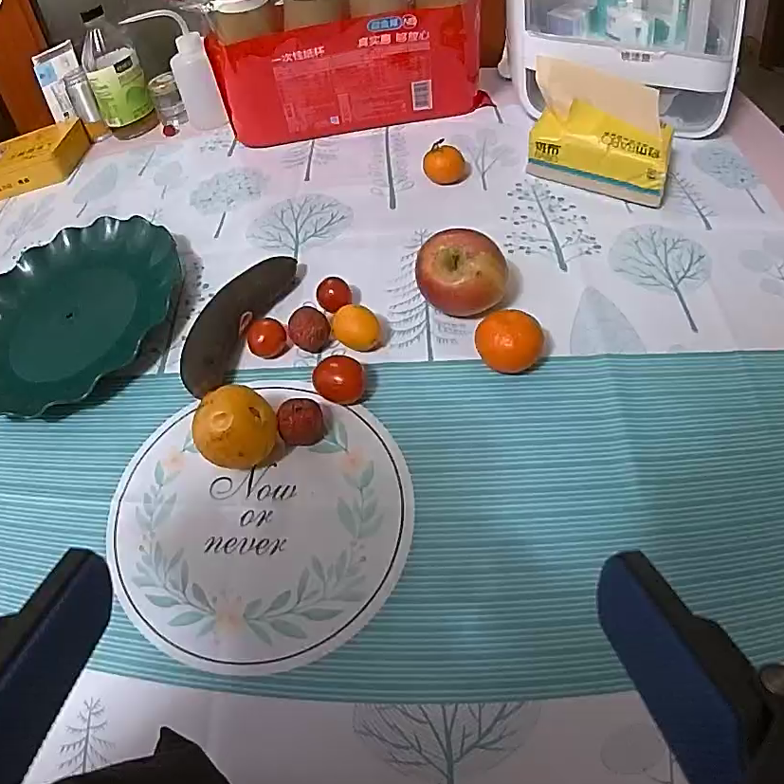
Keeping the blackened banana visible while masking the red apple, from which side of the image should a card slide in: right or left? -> right
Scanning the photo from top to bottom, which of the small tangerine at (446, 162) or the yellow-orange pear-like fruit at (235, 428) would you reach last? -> the yellow-orange pear-like fruit
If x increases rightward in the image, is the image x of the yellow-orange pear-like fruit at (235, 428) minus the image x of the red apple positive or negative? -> negative
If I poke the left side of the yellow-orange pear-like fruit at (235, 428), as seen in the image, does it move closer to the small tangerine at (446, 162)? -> yes
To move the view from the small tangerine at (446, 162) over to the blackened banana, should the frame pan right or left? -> left
